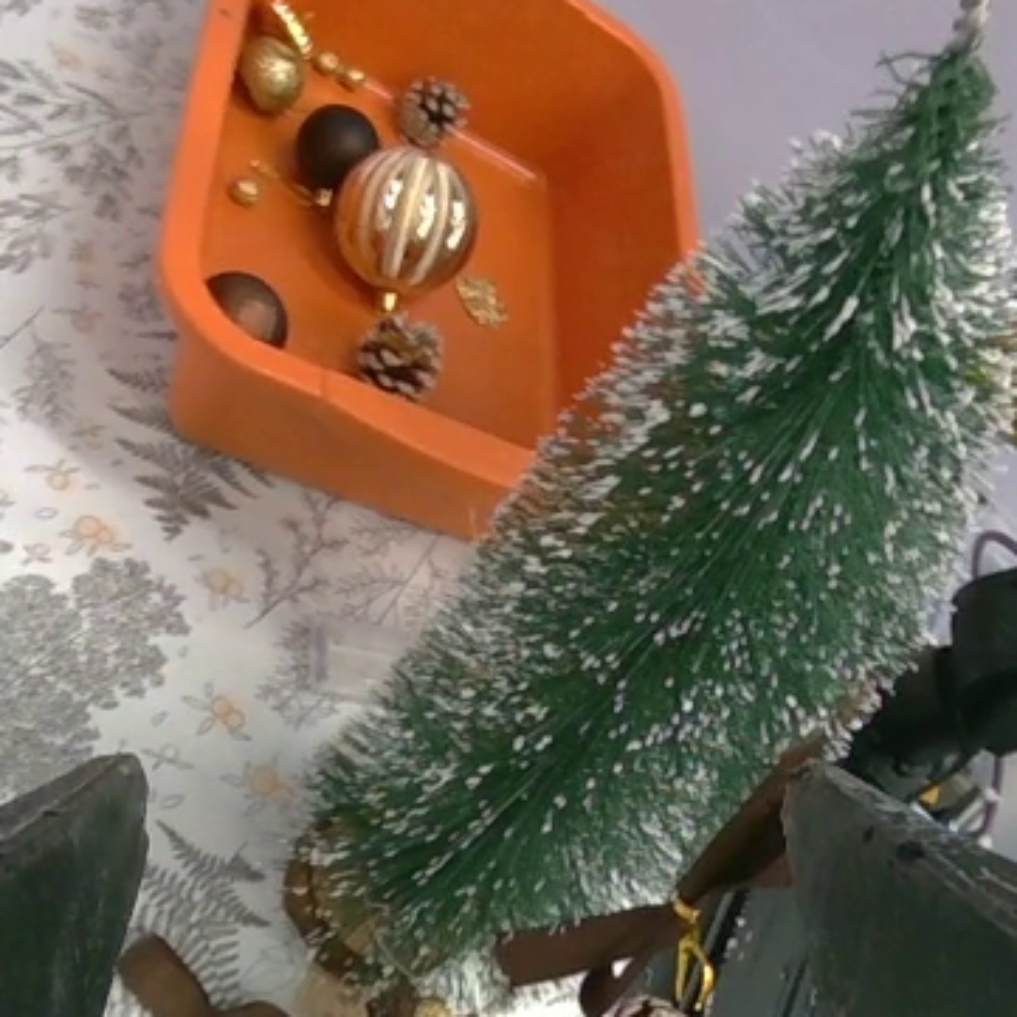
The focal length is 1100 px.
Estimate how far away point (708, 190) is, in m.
0.842
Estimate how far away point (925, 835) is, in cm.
11.3
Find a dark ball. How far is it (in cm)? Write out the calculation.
Location: (339, 139)
Edge pixels: (298, 177), (362, 113)
Apparent size = √((362 − 298)² + (177 − 113)²) = 91 px
Actual size ≈ 4.9 cm
Distance from the camera = focal length × actual size / apparent size = 1100 × 4.9 / 91 = 59.2 cm
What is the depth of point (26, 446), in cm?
47.0
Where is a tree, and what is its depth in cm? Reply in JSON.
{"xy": [722, 556], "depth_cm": 20.0}
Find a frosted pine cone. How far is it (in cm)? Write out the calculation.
Location: (401, 350)
Edge pixels: (362, 343), (440, 368)
Apparent size = √((440 − 362)² + (368 − 343)²) = 82 px
Actual size ≈ 4.1 cm
Distance from the camera = focal length × actual size / apparent size = 1100 × 4.1 / 82 = 55.0 cm
